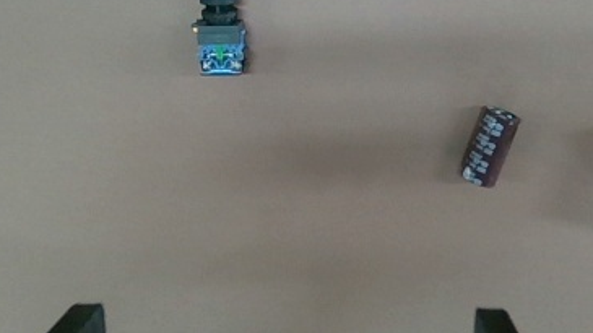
sideways + vertical offset from gripper axis to the yellow-capped button seen at (221, 20)
Left 3 inches and up 3 inches
Quick one: lateral offset from the jaws to the small dark cylinder seen at (491, 143)?
Right 5 inches
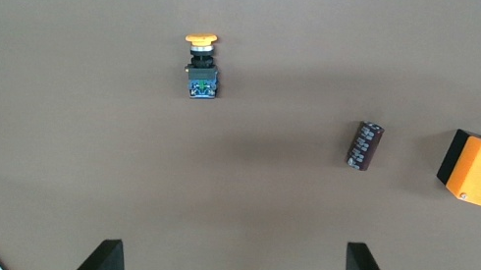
sideways + vertical offset from gripper axis to the orange-yellow-capped button seen at (203, 66)
Left 2 inches and up 3 inches
